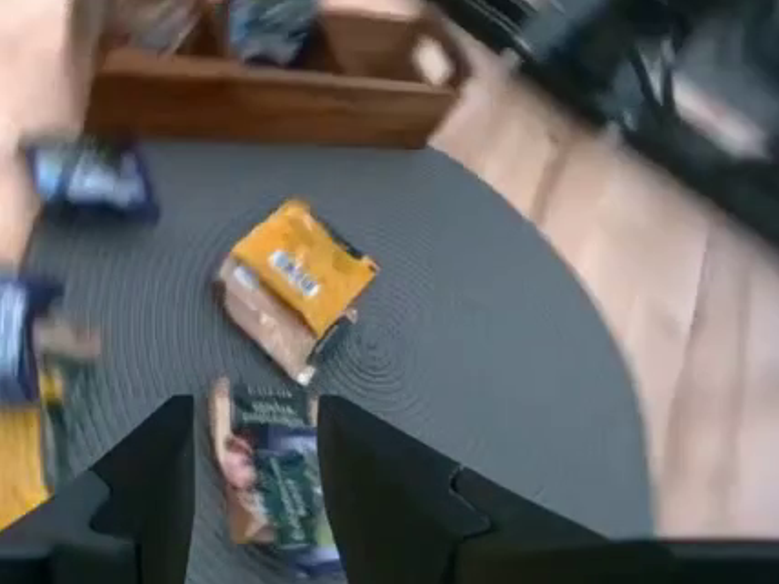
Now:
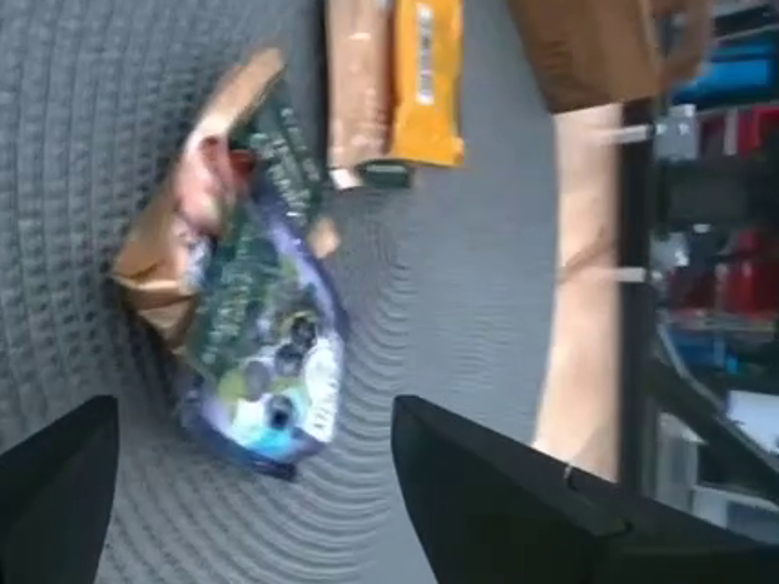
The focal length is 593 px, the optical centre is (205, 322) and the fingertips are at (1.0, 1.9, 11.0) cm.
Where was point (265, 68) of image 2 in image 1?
[224, 395]
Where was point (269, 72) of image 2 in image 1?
[227, 394]
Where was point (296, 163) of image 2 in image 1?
[272, 403]
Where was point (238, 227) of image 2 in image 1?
[267, 465]
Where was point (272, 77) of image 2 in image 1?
[230, 393]
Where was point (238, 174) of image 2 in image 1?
[249, 439]
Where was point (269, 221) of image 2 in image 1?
[282, 444]
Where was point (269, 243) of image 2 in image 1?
[290, 451]
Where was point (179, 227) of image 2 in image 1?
[241, 496]
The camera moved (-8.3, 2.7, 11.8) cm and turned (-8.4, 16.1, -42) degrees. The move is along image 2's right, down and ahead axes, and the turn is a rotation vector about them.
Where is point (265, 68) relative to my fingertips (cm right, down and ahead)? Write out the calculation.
In image 1: (224, 395)
Lens distortion: small
With the camera's turn undone = (224, 395) rotated by (8.4, -16.1, 42) degrees = (44, 249)
Shift in x = 44 − 265 = -221 px
Pixels from centre = 44 − 205 = -161 px
Depth = (focal length × move right − pixels from centre × move ahead) ÷ shift = (593 × (-8.3) − (-161) × 11.8) ÷ (-221) = (-4921.9 − (-1899.8)) ÷ (-221) = -3022.1 ÷ (-221) = 13.7 cm
Right of the camera = (x − centre x) × depth ÷ focal length = (265 − 205) × 13.7 ÷ 593 = 1.4 cm
Down from the camera = (y − centre y) × depth ÷ focal length = (68 − 322) × 13.7 ÷ 593 = -5.9 cm
Offset = (right, down, depth) − fingertips = (1.4, -5.9, 13.7) − (1.0, 1.9, 11.0) = (0.4, -7.8, 2.7) cm
Between the fingers? no
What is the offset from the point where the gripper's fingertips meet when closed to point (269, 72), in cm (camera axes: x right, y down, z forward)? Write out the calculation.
In image 1: (227, 394)
Lens distortion: small
With the camera's turn undone = (227, 394) rotated by (8.4, -16.1, 42) degrees = (47, 251)
Shift in x = 47 − 269 = -222 px
Pixels from centre = 47 − 205 = -158 px
Depth = (focal length × move right − pixels from centre × move ahead) ÷ shift = (593 × (-8.3) − (-158) × 11.8) ÷ (-222) = (-4921.9 − (-1864.4)) ÷ (-222) = -3057.5 ÷ (-222) = 13.8 cm
Right of the camera = (x − centre x) × depth ÷ focal length = (269 − 205) × 13.8 ÷ 593 = 1.5 cm
Down from the camera = (y − centre y) × depth ÷ focal length = (72 − 322) × 13.8 ÷ 593 = -5.8 cm
Offset = (right, down, depth) − fingertips = (1.5, -5.8, 13.8) − (1.0, 1.9, 11.0) = (0.5, -7.7, 2.8) cm
Between the fingers? no
